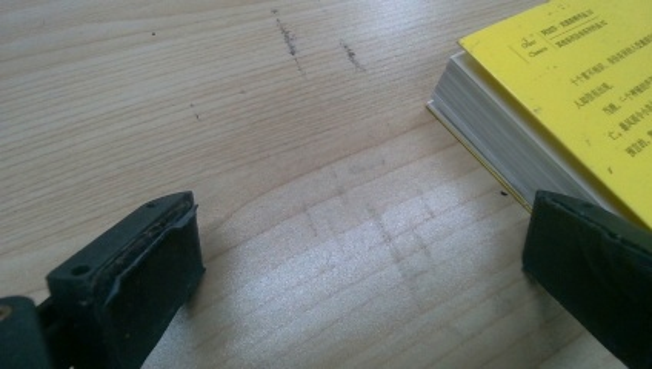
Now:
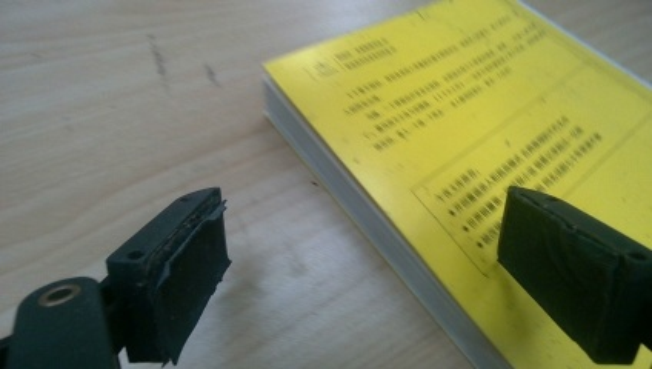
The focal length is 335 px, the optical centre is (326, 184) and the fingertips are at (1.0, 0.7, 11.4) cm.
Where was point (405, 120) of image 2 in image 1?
[649, 116]
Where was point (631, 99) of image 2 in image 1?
out of view
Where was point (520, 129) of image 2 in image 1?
out of view
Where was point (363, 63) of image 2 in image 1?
[575, 41]
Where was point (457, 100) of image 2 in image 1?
out of view
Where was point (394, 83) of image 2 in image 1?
[620, 67]
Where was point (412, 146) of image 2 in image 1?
out of view
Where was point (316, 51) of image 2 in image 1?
[515, 24]
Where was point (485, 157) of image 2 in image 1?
out of view
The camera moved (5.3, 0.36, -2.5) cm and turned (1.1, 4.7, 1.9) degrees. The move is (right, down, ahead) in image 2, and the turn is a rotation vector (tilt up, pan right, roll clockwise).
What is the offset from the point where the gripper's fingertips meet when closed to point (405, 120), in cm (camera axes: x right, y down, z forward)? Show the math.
Match in image 1: (649, 116)
Lens distortion: small
Without the rotation = (649, 116) rotated by (-1.1, -4.7, -1.9) degrees = (597, 118)
Shift in x = 597 - 405 = 192 px
Pixels from centre = 597 - 326 = 271 px
Depth = (focal length * move right - pixels from centre * move ahead) / shift = (335 * 5.3 - 271 * (-2.5)) / 192 = (1775.5 - (-677.5)) / 192 = 2453 / 192 = 12.8 cm
Right of the camera = (x - centre x) * depth / focal length = (405 - 326) * 12.8 / 335 = 3.0 cm
Down from the camera = (y - centre y) * depth / focal length = (120 - 184) * 12.8 / 335 = -2.4 cm
Offset = (right, down, depth) - fingertips = (3.0, -2.4, 12.8) - (1.0, 0.7, 11.4) = (2.0, -3.1, 1.4) cm
Between the fingers? no
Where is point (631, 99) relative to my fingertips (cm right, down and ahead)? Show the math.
Match in image 1: out of view, so can't triangulate
Estimated depth: about 14.9 cm
Right of the camera = (x - centre x) * depth / focal length = (631 - 326) * 14.9 / 335 = 13.6 cm
Down from the camera = (y - centre y) * depth / focal length = (99 - 184) * 14.9 / 335 = -3.8 cm
Offset = (right, down, depth) - fingertips = (13.6, -3.8, 14.9) - (1.0, 0.7, 11.4) = (12.6, -4.5, 3.5) cm
Between the fingers? no
